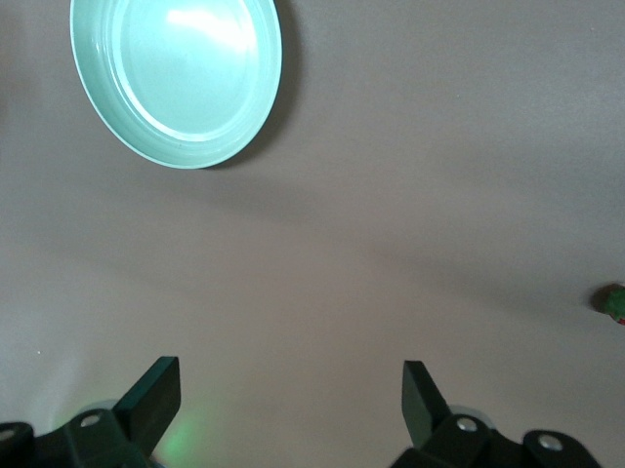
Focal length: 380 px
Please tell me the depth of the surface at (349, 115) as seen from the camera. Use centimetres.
About 32.5 cm.
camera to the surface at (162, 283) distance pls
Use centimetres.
44.3 cm from the camera.
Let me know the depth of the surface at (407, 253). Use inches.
Estimated at 14.1 in.
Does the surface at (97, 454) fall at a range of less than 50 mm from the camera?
no
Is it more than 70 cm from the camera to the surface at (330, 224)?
no
